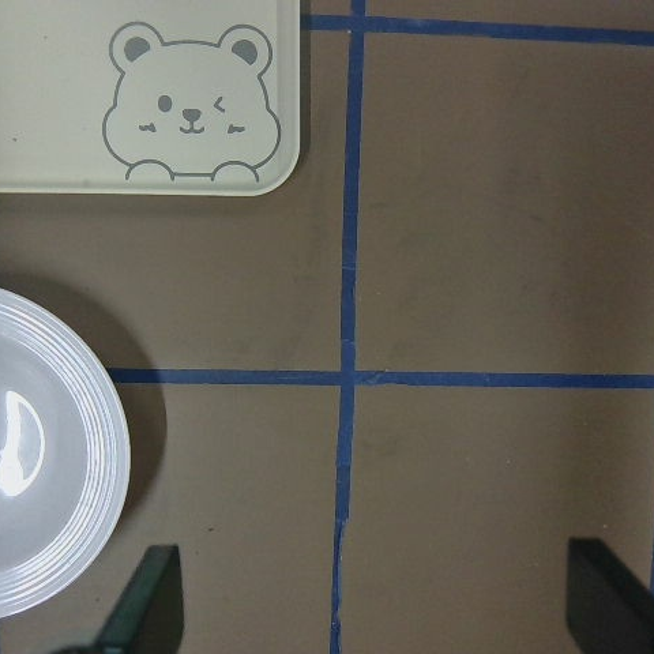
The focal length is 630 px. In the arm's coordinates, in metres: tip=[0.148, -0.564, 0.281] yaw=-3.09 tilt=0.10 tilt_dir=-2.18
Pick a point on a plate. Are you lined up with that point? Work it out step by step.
Plate: at (7, 439)
Going straight down, the gripper lands at: (316, 398)
Error right in the image ≈ -0.209 m
Error up in the image ≈ -0.020 m
Image right, in the arm's axes = (cos(yaw), sin(yaw)) = (cos(-3.09), sin(-3.09)) = (-0.999, -0.052)
Image up, in the arm's axes = (-sin(yaw), cos(yaw)) = (0.052, -0.999)
Move = error right · image right + error up · image up = -0.209 · (-0.999, -0.052) + (-0.020) · (0.052, -0.999) = (0.208, 0.031) m
Goal = tip + move = (0.148, -0.564) + (0.208, 0.031) = (0.356, -0.533) m
Length of the move = √(0.208² + 0.031²) = 0.210 m
Lined up (within 0.02 m)? 0.210 ≥ 0.02, so no
